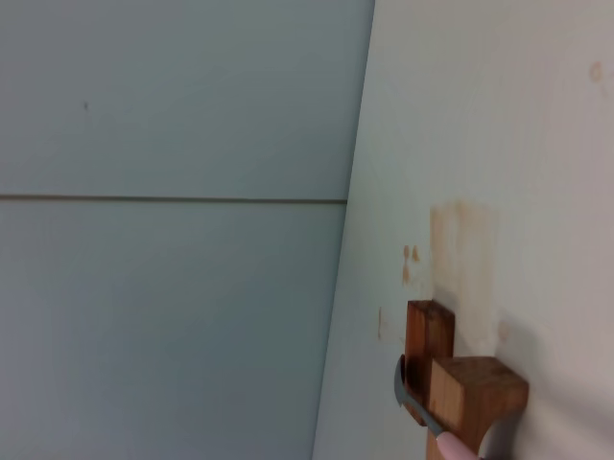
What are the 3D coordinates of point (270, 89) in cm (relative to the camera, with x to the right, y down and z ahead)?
(-3.8, -12.3, 50.6)

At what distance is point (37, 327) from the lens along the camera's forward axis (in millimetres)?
536

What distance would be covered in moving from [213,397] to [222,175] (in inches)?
9.14

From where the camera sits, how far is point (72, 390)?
561 mm

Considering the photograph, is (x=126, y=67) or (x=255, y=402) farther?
(x=255, y=402)

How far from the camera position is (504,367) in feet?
0.900

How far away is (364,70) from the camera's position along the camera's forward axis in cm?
51.6

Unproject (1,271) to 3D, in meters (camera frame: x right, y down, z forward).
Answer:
(-0.273, 0.035, 0.514)

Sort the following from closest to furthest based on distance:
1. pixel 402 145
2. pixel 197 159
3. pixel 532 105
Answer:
1. pixel 532 105
2. pixel 402 145
3. pixel 197 159

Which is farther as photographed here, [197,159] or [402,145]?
[197,159]

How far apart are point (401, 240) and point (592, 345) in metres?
0.197

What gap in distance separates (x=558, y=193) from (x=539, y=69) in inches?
2.27

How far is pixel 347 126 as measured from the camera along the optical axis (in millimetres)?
530

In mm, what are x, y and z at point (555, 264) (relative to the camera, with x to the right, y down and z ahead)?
(101, 14, 245)

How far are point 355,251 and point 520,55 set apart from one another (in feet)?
0.902

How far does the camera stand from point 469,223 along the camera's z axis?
0.316m

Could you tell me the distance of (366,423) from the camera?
0.487 m

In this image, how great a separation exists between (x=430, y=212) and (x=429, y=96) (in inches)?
2.92

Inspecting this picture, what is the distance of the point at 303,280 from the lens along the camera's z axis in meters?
0.577

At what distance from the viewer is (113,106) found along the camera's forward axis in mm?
488

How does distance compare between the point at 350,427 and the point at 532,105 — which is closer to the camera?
the point at 532,105

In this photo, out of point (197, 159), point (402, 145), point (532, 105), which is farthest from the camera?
point (197, 159)

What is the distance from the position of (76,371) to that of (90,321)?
52 mm
